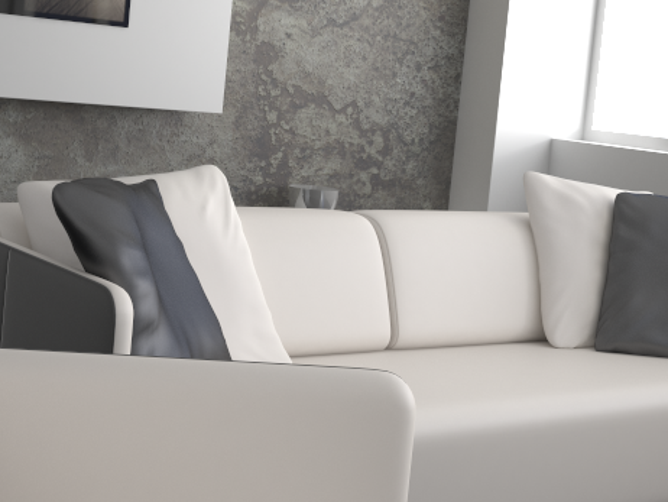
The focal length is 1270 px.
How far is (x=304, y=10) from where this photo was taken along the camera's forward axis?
549 centimetres

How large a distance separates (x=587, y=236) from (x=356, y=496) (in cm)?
208

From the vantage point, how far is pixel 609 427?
2989 millimetres

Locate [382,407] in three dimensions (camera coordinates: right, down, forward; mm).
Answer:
(65, 208, 1720)

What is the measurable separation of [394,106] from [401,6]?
1.51 ft

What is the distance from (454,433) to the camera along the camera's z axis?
106 inches

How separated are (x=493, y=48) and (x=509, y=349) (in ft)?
8.82

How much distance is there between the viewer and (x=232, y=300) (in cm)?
289

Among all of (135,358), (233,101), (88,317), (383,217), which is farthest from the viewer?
(233,101)

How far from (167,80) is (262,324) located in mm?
2147

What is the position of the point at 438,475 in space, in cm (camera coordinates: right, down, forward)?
(22, 46, 268)

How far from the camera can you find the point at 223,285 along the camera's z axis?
2.89m

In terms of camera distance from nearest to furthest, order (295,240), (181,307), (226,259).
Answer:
(181,307) → (226,259) → (295,240)

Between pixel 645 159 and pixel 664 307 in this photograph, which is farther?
pixel 645 159

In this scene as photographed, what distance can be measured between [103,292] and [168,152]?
3088 mm

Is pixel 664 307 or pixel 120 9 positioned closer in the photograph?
pixel 664 307

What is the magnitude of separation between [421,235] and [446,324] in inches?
9.7

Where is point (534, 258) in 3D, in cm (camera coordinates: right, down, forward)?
(57, 2, 364)

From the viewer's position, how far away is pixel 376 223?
3.38 metres

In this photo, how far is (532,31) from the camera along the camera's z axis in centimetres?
588

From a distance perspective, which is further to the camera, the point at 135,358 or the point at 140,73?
the point at 140,73

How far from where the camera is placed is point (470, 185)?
5997mm

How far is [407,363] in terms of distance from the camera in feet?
10.3
